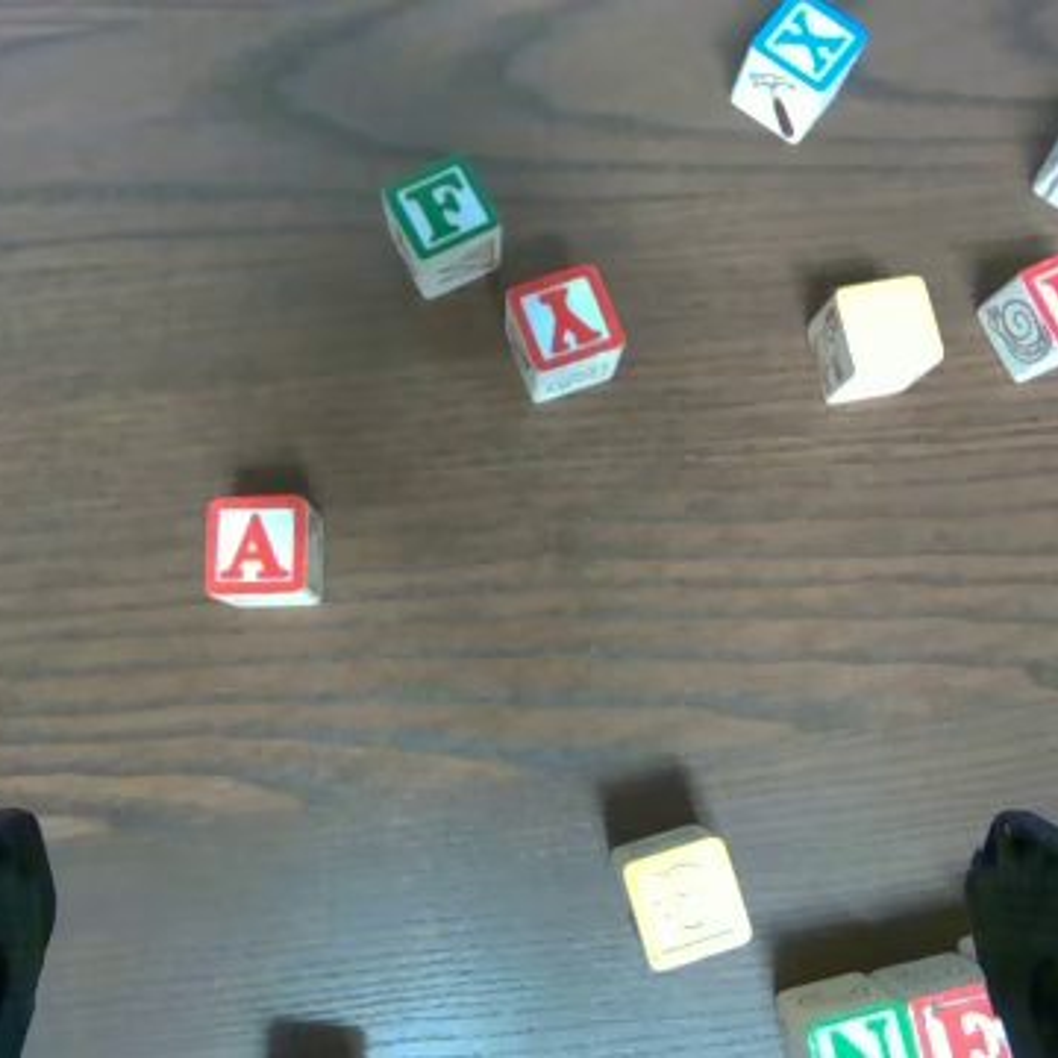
Q: Splitting the picture with one vertical line so the green-lettered cube at (x=442, y=210) and the yellow-faced cube at (x=677, y=865) land on different sides, which side gets the yellow-faced cube at (x=677, y=865): right or left?
1) right
2) left
A: 1) right
Q: If a robot misplaced the green-lettered cube at (x=442, y=210) onto the yellow-faced cube at (x=677, y=865)'s location, which direction in the image fixes it, left or right?
1) left
2) right
A: 1) left
